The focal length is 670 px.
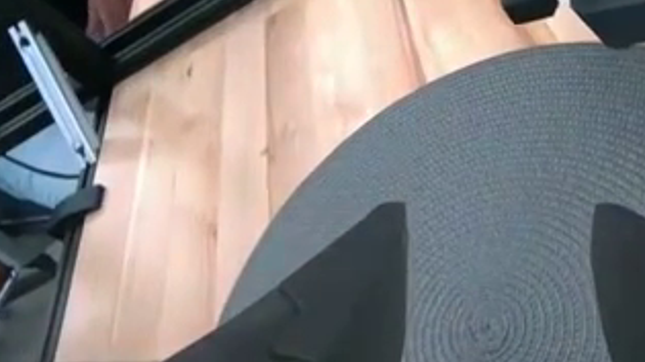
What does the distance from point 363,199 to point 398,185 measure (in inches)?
1.01

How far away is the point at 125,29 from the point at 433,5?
0.379m

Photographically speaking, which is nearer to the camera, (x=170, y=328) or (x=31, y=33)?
(x=170, y=328)

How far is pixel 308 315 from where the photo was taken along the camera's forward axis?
69 mm

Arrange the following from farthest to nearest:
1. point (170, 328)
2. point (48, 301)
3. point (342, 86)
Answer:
1. point (48, 301)
2. point (342, 86)
3. point (170, 328)

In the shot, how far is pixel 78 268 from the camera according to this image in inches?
23.19

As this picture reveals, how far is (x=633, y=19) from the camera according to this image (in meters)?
0.232

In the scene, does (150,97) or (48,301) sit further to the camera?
(150,97)

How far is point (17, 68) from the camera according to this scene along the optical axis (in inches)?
32.90

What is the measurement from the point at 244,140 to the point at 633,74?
310mm

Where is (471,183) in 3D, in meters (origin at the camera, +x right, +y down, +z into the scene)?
(0.089, 0.001, 0.387)

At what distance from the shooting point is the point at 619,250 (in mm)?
89

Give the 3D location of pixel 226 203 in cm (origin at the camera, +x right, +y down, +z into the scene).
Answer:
(-6.9, 1.6, 52.1)

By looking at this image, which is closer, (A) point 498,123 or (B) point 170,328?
(A) point 498,123

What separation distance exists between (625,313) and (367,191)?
0.348 metres

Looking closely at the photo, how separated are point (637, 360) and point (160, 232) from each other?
491 millimetres

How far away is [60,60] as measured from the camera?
28.21 inches

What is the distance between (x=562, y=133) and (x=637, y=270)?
301 millimetres

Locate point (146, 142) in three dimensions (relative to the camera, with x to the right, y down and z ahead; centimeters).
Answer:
(-15.6, -3.7, 64.2)

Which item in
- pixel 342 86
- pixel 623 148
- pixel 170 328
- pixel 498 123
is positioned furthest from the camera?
pixel 342 86

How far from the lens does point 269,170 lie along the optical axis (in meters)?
0.512

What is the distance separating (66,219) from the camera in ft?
2.073

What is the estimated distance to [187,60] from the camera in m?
0.687
